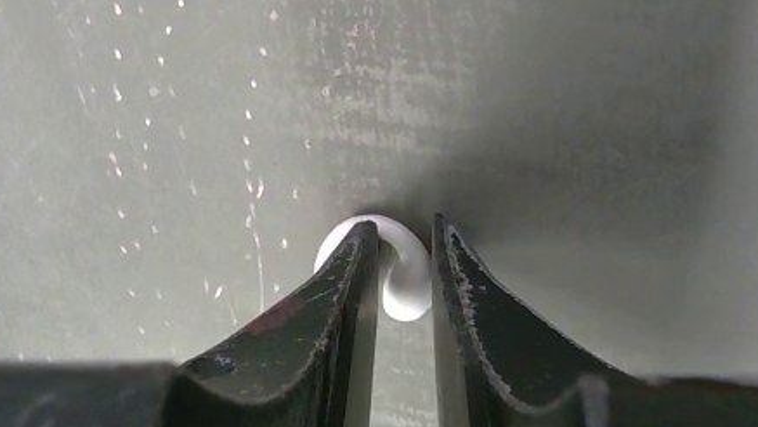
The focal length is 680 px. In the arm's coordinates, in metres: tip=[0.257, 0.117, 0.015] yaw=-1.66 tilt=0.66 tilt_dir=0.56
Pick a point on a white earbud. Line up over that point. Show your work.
White earbud: pixel (406, 271)
Where the gripper would land: (413, 228)
Gap right in the image ≈ -0.001 m
Gap up in the image ≈ -0.010 m
Image right, in the arm's axes = (cos(yaw), sin(yaw)) = (cos(-1.66), sin(-1.66)) = (-0.089, -0.996)
Image up, in the arm's axes = (-sin(yaw), cos(yaw)) = (0.996, -0.089)
Move = gap right · image right + gap up · image up = -0.001 · (-0.089, -0.996) + (-0.010) · (0.996, -0.089) = (-0.010, 0.002) m
New position = tip + move = (0.257, 0.117) + (-0.010, 0.002) = (0.247, 0.119) m
Length of the move = √((-0.010)² + 0.002²) = 0.010 m
Lined up already (within 0.02 m)? 0.010 < 0.02, so yes
